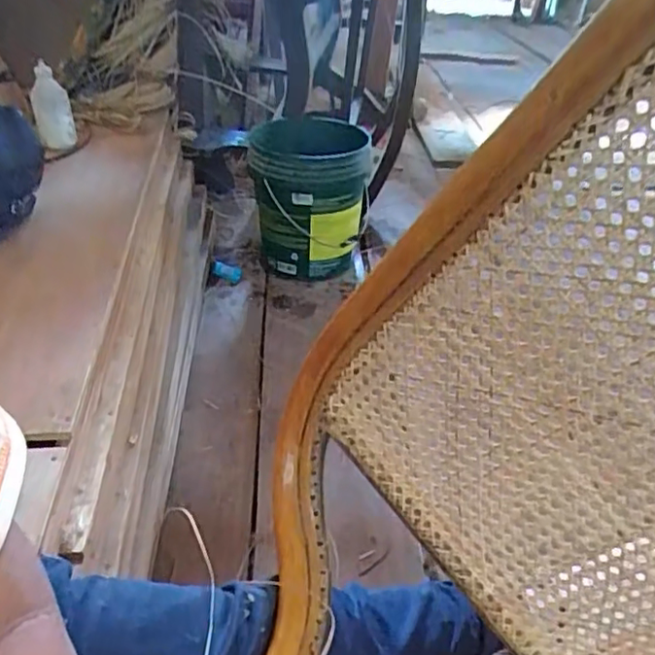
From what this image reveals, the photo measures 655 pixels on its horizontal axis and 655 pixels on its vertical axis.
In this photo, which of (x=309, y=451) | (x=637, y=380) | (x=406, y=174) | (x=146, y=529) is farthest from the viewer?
(x=406, y=174)

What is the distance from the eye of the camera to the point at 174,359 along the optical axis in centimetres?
111.9

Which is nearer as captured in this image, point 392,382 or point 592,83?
point 592,83

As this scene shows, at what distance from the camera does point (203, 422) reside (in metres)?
1.176

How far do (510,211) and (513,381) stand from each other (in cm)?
12.8

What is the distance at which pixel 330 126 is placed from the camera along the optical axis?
1.570m

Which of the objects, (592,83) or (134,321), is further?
(134,321)

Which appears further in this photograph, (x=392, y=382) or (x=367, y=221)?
(x=367, y=221)

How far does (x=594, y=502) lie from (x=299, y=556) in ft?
0.837

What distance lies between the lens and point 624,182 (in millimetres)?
367

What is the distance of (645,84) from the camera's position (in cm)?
34.1

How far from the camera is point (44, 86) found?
1261 mm

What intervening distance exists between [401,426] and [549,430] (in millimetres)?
124

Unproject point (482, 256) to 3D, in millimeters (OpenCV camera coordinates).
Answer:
(110, -51, 434)

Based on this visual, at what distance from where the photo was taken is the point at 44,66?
123.8 cm

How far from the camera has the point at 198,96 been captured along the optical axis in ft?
4.855

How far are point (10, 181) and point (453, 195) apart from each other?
2.670ft

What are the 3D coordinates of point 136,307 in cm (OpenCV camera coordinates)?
(-30.0, -3.1, 95.9)

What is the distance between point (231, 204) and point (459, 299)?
1.434 metres

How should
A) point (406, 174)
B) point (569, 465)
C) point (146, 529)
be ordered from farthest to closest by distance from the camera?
1. point (406, 174)
2. point (146, 529)
3. point (569, 465)

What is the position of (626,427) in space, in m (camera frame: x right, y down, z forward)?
(0.207, 0.069, 0.422)

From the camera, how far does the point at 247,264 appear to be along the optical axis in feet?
5.265

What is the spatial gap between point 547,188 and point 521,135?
39mm
